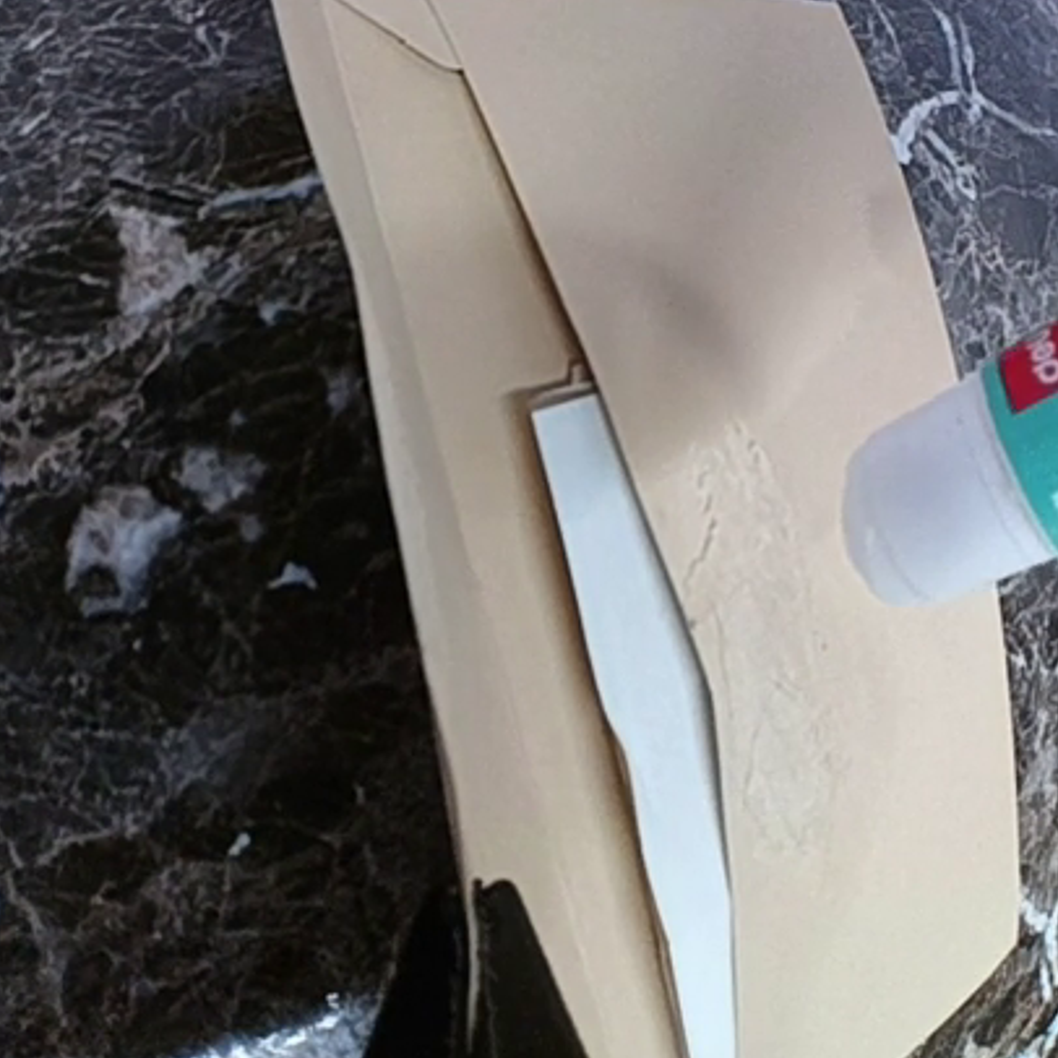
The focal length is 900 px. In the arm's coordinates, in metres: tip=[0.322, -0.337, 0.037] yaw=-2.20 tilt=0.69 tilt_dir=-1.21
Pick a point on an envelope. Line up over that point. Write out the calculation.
Envelope: at (634, 191)
Spot straight below the gripper: (406, 865)
Gap right in the image ≈ 0.037 m
Gap up in the image ≈ 0.099 m
Image right, in the arm's axes = (cos(yaw), sin(yaw)) = (cos(-2.20), sin(-2.20)) = (-0.589, -0.808)
Image up, in the arm's axes = (-sin(yaw), cos(yaw)) = (0.808, -0.589)
Move = gap right × image right + gap up × image up = 0.037 × (-0.589, -0.808) + 0.099 × (0.808, -0.589) = (0.058, -0.088) m
Target = tip + move = (0.322, -0.337) + (0.058, -0.088) = (0.380, -0.425) m
Length of the move = √(0.058² + (-0.088)²) = 0.105 m
Lined up to begin with (within 0.02 m)? 0.105 ≥ 0.02, so no
